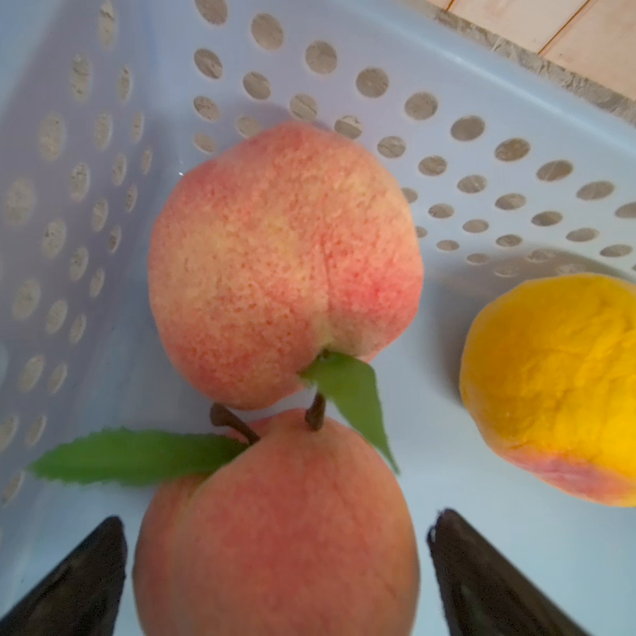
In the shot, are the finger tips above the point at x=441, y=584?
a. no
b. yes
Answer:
b
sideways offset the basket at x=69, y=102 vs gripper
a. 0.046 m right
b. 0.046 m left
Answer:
b
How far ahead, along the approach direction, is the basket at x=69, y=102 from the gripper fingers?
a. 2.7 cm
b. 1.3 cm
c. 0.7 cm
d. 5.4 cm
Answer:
a
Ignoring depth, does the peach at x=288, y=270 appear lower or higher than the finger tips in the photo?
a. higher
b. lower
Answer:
a
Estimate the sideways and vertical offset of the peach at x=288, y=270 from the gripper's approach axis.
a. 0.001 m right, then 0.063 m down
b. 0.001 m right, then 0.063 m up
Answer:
b
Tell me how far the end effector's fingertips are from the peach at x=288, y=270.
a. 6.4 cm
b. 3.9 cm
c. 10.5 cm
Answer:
a
